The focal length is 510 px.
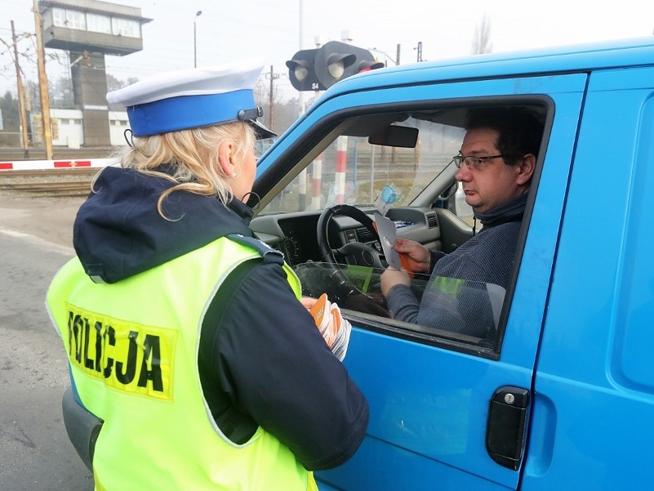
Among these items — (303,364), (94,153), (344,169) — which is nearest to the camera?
(303,364)

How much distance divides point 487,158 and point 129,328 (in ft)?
4.31

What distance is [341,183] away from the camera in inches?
146

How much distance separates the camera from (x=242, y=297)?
101 cm

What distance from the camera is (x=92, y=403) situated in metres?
1.26

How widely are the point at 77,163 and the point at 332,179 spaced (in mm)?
16411

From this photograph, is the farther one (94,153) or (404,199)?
(94,153)

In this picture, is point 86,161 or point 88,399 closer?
point 88,399

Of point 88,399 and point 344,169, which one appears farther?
point 344,169

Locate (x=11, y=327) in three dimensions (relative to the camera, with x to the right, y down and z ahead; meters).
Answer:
(-2.86, 0.74, 4.54)

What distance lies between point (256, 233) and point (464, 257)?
1481mm

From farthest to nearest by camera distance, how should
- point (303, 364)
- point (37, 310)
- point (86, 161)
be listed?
point (86, 161)
point (37, 310)
point (303, 364)

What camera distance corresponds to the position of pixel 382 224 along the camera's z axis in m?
2.41

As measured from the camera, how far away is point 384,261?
2739 millimetres

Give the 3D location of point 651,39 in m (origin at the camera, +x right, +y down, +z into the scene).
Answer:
(0.74, -0.47, 1.16)

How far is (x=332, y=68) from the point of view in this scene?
504cm

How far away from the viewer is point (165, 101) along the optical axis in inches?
47.0

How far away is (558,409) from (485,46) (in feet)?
102

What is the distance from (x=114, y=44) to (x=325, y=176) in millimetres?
57961

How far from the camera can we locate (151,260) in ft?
3.45

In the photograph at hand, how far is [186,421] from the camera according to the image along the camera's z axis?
1028 millimetres

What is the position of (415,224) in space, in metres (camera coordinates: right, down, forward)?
(0.68, -0.16, 3.89)

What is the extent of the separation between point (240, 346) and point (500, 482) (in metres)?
0.73
